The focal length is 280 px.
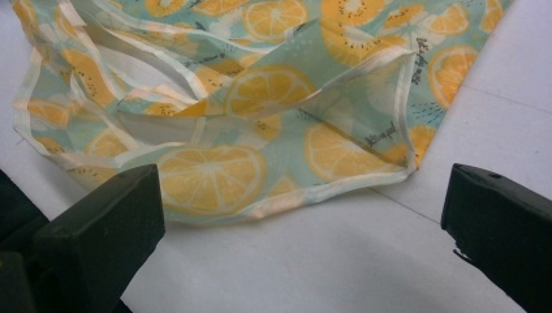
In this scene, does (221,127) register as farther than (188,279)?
Yes

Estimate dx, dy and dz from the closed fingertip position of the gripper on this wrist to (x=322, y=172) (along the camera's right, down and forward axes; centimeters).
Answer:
(1.5, 0.2, 3.1)

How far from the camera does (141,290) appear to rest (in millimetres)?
130

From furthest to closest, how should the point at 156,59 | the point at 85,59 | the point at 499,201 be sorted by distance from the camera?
the point at 156,59 → the point at 85,59 → the point at 499,201

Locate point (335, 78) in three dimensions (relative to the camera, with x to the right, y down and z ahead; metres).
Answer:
(0.029, -0.038, 0.138)

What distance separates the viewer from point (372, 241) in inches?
5.15

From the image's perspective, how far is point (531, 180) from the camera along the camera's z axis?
0.139 m

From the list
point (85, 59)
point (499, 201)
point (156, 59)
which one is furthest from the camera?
point (156, 59)

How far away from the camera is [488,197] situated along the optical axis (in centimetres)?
7.2

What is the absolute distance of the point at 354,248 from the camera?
0.426 ft

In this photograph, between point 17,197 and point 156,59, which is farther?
point 156,59

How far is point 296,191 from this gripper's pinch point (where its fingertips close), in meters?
0.028

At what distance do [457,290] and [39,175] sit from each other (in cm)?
23.0

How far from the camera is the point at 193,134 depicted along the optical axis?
0.535 ft

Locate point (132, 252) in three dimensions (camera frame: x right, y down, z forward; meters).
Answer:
(-0.037, 0.025, 0.073)

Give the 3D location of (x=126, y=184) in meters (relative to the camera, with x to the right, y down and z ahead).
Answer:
(-0.040, 0.008, 0.075)

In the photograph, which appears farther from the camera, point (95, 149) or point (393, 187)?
point (95, 149)

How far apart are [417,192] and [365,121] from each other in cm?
4.4

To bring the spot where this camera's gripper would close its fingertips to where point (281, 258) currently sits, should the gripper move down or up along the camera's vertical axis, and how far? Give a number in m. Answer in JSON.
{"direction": "down", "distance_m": 0.041}

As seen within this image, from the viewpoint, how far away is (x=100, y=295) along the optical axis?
61 mm

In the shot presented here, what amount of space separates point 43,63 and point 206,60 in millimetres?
114

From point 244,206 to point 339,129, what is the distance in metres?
0.067

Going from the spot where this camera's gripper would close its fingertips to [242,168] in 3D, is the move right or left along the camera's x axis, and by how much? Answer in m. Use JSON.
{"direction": "left", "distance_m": 0.024}

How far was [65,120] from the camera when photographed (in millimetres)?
185

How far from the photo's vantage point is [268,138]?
0.153 meters

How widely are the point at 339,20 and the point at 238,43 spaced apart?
7.7 centimetres

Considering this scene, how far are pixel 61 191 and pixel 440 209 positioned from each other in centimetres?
20.6
